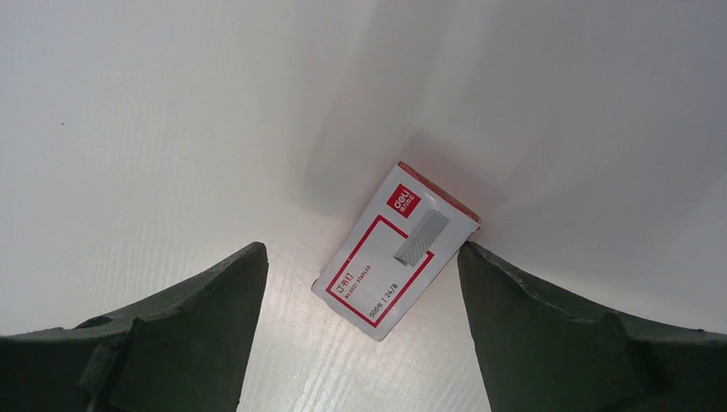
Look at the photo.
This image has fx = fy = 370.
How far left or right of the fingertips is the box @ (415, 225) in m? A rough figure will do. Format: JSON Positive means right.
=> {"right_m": 0.02}
